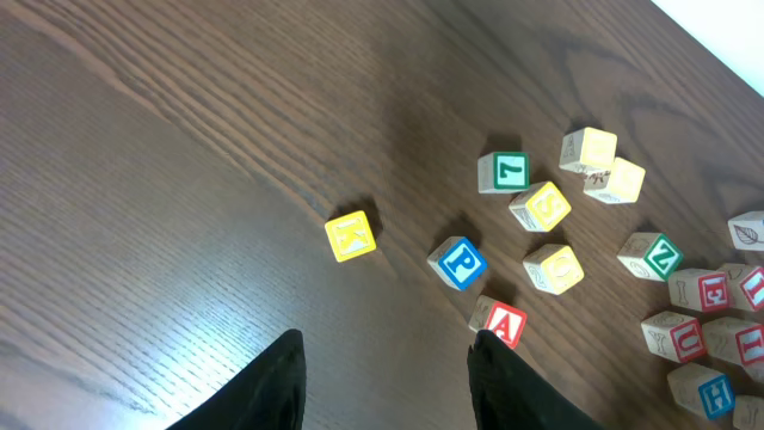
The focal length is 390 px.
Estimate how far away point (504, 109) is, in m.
0.335
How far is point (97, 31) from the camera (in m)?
0.285
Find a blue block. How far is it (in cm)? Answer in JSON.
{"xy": [718, 395], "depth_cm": 32.7}
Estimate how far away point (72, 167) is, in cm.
28.0
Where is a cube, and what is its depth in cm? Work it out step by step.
Pixel: (457, 263)
Edge pixels: (441, 277), (474, 247)
Size in pixels = sqrt((474 - 441)**2 + (277 - 247)**2) = 45 px
Actual size ~ 3.4 cm
Depth = focal length * actual size / size in pixels = 390 * 3.4 / 45 = 29.5 cm
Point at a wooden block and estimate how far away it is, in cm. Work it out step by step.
Pixel: (651, 256)
Edge pixels: (634, 275), (666, 236)
Size in pixels = sqrt((666 - 634)**2 + (275 - 236)**2) = 50 px
Actual size ~ 4.2 cm
Depth = focal length * actual size / size in pixels = 390 * 4.2 / 50 = 32.8 cm
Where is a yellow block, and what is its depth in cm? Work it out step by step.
Pixel: (349, 231)
Edge pixels: (330, 243), (370, 229)
Size in pixels = sqrt((370 - 330)**2 + (243 - 229)**2) = 42 px
Actual size ~ 3.1 cm
Depth = focal length * actual size / size in pixels = 390 * 3.1 / 42 = 28.8 cm
